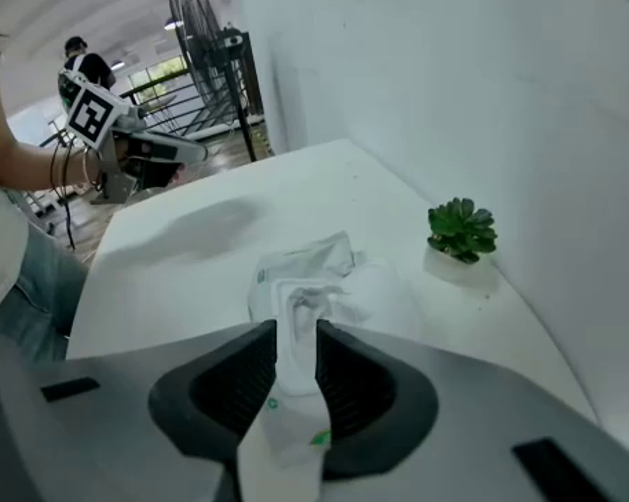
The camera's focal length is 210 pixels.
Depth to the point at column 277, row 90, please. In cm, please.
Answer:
The depth is 90.2 cm.
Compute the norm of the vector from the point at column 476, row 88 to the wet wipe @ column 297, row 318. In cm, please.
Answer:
29.4 cm
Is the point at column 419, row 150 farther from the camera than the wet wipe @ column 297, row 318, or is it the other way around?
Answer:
The point at column 419, row 150 sits farther back.
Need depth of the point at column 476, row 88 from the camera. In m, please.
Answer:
Depth: 0.150 m.
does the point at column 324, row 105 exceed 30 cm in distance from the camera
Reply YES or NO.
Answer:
YES
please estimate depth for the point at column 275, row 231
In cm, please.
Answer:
It's roughly 28.6 cm from the lens.
